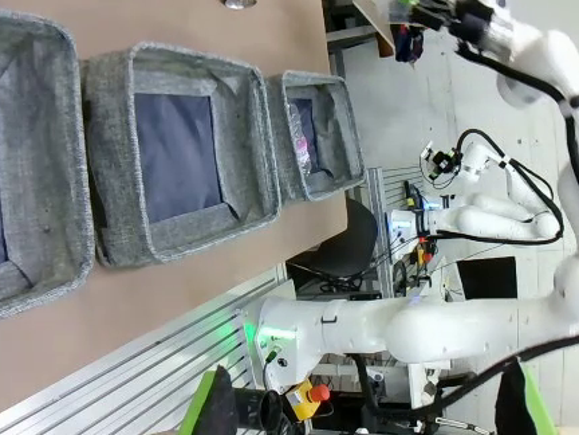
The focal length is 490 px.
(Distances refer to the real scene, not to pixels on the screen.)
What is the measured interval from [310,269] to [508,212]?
0.983 metres

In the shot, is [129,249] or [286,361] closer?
[129,249]

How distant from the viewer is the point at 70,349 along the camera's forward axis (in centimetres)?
44.2

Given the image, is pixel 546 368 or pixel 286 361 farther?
pixel 546 368

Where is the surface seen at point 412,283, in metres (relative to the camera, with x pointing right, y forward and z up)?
(0.593, 2.288, -0.320)

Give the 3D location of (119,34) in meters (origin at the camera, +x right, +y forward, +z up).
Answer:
(-0.206, 0.534, 0.220)

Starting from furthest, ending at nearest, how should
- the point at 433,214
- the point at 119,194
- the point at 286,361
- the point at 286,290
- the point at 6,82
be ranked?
the point at 433,214 > the point at 286,290 > the point at 286,361 > the point at 119,194 > the point at 6,82

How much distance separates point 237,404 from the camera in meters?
0.862

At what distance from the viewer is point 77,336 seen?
45.2 centimetres

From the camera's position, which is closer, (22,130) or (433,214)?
(22,130)

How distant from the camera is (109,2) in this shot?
515 mm

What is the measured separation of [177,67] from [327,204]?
54.7 centimetres

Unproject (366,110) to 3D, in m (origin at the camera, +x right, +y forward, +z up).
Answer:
(0.584, 3.668, 0.829)

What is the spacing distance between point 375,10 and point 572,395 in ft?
10.609

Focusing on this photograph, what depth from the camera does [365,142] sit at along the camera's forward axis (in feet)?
12.173

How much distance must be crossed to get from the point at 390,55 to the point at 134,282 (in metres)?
3.066

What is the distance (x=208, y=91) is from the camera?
67.4 centimetres

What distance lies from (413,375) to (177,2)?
6.093 feet

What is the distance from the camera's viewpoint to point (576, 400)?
3248 mm

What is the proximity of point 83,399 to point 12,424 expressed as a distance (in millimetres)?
123

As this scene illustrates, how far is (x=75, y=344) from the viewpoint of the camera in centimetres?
44.9

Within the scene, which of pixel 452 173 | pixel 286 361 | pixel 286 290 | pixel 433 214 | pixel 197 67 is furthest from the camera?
pixel 433 214

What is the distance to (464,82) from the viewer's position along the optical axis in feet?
10.830
